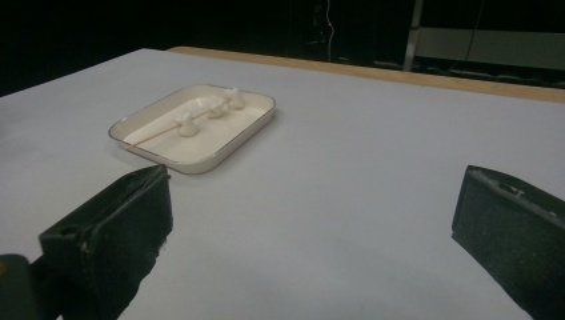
depth from camera for the point at (92, 55)
1: 86 centimetres
2: 161 centimetres
3: 24 centimetres
4: 46 centimetres

1

How far does the camera sit from the point at (428, 167)?
1: 17 centimetres
2: 26 centimetres

2

Give the depth of the tray at (247, 131) relative to the camera.
1: 30 centimetres
2: 16 centimetres
3: 4 centimetres
4: 8 centimetres

1

As seen in the photo, which lies farther from the camera: the point at (80, 86) or the point at (168, 60)?
1: the point at (168, 60)
2: the point at (80, 86)

1

Let me check the distance from the tray at (247, 131) to the point at (392, 275).
1: 19 centimetres
2: 9 centimetres
3: 39 centimetres
4: 4 centimetres

1

Which of the point at (309, 36) and the point at (119, 112) is the camera farther from?
1: the point at (309, 36)
2: the point at (119, 112)

1

What's the distance to the point at (392, 275) from the camera position?
1: 30 centimetres
2: 6 centimetres
3: 18 centimetres
4: 11 centimetres

3

